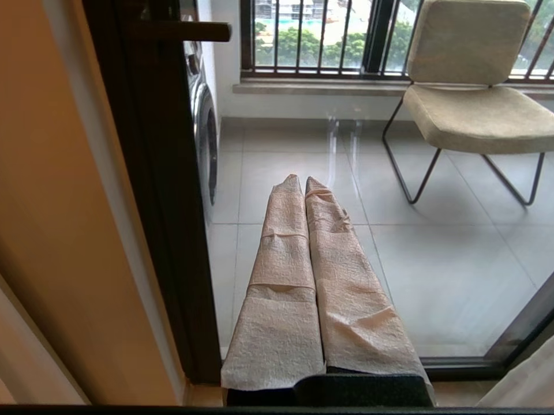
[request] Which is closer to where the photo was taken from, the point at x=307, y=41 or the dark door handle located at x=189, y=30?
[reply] the dark door handle located at x=189, y=30
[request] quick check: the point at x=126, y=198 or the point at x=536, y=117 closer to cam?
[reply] the point at x=126, y=198
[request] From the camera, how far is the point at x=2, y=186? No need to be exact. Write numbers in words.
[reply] forty-nine centimetres
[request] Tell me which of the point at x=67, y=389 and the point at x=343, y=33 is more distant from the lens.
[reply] the point at x=343, y=33
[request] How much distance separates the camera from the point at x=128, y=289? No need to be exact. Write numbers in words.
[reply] sixty-three centimetres
